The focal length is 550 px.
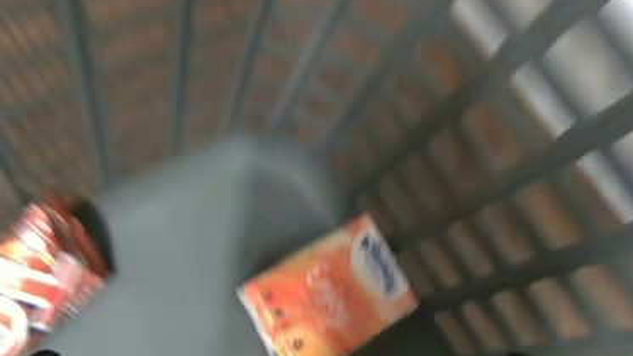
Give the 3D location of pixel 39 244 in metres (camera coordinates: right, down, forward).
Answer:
(-0.113, 0.027, 0.216)

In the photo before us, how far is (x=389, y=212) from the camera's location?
0.884ft

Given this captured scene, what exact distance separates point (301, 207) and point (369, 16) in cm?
11.9

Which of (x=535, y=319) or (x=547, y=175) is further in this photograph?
(x=535, y=319)

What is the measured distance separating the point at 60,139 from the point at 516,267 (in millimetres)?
180

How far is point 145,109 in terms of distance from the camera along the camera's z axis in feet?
0.685

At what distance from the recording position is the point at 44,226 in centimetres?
21.7

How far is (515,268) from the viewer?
224mm

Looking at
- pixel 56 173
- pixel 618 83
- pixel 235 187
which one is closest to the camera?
pixel 618 83

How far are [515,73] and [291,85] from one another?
100 millimetres

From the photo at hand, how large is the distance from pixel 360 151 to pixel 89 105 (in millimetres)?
128

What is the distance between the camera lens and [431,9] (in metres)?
0.192

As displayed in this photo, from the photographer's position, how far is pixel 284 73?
0.786 ft

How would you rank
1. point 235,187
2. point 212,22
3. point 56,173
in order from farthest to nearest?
point 235,187, point 56,173, point 212,22

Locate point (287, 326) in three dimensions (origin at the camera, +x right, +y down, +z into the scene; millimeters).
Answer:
(-13, 66, 244)

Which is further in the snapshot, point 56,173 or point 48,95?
point 56,173

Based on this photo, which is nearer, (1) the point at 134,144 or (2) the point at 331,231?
(1) the point at 134,144

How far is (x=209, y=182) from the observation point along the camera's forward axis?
10.97 inches

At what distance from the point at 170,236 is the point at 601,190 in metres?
0.183

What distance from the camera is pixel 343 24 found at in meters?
0.210

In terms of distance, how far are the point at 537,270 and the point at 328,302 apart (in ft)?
0.292

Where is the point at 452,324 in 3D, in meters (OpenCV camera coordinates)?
(0.065, 0.071, 0.271)

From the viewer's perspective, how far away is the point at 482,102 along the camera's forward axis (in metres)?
0.198
